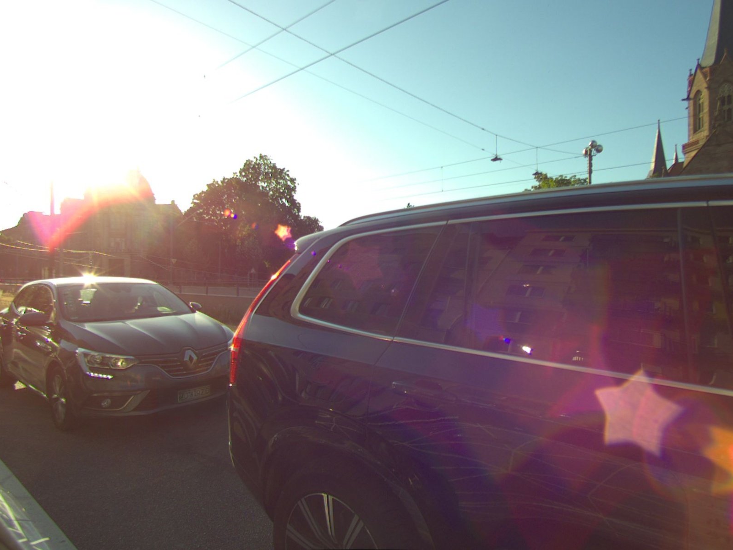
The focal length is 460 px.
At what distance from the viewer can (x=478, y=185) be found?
1.61 meters

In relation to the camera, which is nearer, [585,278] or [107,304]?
[585,278]

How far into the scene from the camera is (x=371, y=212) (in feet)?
6.68

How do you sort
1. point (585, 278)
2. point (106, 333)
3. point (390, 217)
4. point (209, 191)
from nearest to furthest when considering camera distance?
point (585, 278)
point (390, 217)
point (106, 333)
point (209, 191)

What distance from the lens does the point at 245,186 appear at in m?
71.5

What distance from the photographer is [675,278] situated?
1.20m

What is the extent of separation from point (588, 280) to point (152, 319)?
463cm

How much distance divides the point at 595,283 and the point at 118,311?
7289mm

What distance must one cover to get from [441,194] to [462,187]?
21 cm

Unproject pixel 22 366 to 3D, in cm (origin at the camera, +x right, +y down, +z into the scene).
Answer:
(-399, 103, 529)

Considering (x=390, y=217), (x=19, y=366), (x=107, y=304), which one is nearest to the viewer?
(x=390, y=217)

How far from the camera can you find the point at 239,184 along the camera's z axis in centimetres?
6571

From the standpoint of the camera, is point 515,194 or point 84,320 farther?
point 84,320

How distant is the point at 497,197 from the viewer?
5.28ft

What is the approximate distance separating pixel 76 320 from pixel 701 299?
5.27 metres

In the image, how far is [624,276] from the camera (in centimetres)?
131

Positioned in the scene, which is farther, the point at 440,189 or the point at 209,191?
the point at 209,191

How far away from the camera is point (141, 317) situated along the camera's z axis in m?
5.11

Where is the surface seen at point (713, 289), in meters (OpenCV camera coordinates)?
(0.89, 0.04, 1.17)

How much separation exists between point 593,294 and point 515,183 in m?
0.44

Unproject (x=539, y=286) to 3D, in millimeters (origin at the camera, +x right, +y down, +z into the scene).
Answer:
(547, 34, 1446)

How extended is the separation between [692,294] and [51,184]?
3538cm

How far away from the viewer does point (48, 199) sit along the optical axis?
2896cm
